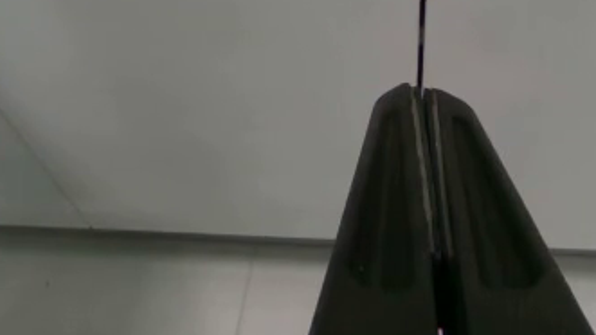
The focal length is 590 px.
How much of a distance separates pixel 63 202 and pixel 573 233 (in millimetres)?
580

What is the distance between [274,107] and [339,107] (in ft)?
0.191

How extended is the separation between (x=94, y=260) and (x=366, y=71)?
52.1 cm

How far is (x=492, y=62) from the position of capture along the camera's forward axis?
0.438m

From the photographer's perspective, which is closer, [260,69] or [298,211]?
[260,69]

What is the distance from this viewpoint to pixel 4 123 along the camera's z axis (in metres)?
0.611

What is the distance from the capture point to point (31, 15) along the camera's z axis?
1.572 ft

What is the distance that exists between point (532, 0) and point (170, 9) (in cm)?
26.6

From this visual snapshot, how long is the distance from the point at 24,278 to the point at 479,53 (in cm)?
67.2

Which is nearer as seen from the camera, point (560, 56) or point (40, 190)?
point (560, 56)

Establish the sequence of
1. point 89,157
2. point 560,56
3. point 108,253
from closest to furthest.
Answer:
point 560,56, point 89,157, point 108,253

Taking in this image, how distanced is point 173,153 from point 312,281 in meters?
0.263

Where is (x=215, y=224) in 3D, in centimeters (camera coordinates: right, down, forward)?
(-9.5, 6.6, 72.3)

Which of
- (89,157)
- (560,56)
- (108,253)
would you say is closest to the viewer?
(560,56)

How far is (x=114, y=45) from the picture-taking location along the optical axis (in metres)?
0.494

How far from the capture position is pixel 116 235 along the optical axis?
84.9 cm

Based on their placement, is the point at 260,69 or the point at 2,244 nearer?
the point at 260,69

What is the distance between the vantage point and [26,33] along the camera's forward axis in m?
0.498

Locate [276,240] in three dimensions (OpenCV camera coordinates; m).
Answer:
(-0.026, 0.095, 0.797)

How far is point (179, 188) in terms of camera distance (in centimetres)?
66.8

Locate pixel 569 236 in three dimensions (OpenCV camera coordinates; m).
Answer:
(0.297, 0.077, 0.618)

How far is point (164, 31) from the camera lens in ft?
1.545

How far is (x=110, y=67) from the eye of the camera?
1.698 feet
